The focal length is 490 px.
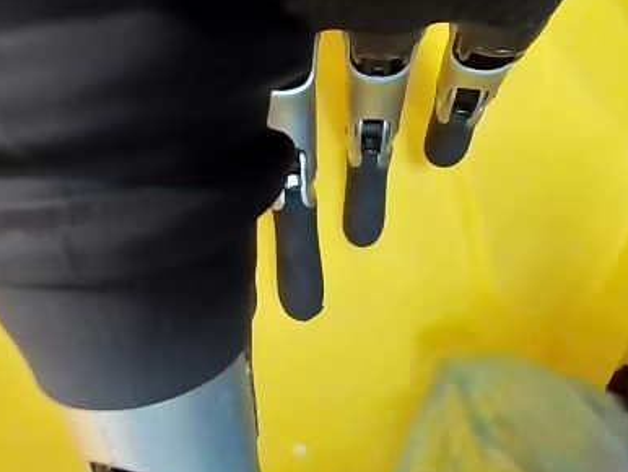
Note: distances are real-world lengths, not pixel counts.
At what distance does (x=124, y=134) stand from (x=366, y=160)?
11.2 centimetres

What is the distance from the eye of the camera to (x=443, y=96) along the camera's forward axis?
14.6 centimetres

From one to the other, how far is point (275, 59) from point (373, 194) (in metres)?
0.108

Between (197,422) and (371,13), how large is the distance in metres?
0.067

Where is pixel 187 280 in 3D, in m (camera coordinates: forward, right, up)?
(0.057, -0.015, -0.005)

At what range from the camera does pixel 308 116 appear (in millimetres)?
138

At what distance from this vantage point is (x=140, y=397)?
5.9cm

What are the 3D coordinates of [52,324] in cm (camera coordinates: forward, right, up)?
(5.5, -3.0, -1.0)

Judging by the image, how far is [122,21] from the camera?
44mm

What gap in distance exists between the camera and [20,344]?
0.058 m

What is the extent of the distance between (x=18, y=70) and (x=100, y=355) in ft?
0.103

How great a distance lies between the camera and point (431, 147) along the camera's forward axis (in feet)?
0.536

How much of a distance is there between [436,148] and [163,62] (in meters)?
0.128

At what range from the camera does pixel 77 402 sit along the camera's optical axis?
0.060 meters

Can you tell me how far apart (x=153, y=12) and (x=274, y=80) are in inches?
0.66

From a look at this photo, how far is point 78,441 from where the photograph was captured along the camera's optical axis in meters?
0.065

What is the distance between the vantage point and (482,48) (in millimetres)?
118

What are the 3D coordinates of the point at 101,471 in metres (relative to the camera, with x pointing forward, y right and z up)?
(0.066, -0.030, -0.033)
